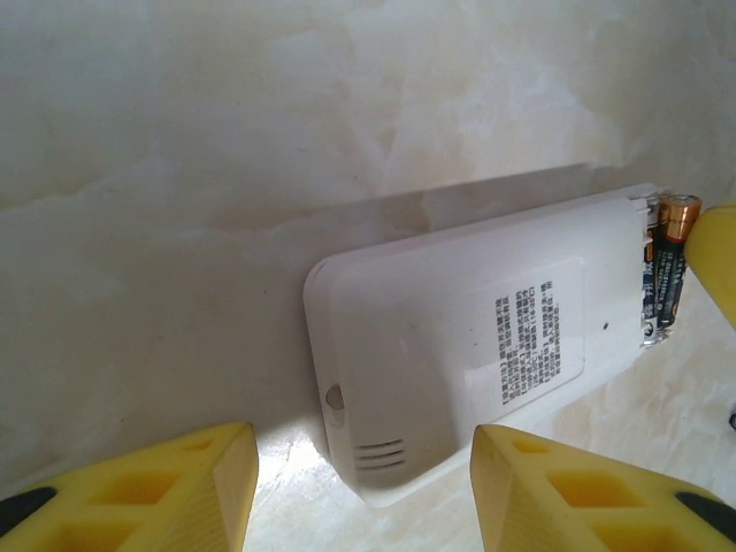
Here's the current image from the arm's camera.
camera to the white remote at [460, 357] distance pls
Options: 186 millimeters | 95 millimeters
95 millimeters
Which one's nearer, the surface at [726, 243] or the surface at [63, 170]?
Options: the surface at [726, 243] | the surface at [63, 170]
the surface at [63, 170]
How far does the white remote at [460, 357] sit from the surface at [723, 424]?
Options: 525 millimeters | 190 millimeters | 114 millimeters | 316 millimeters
190 millimeters
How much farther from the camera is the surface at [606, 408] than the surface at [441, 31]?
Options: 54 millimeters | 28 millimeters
54 millimeters
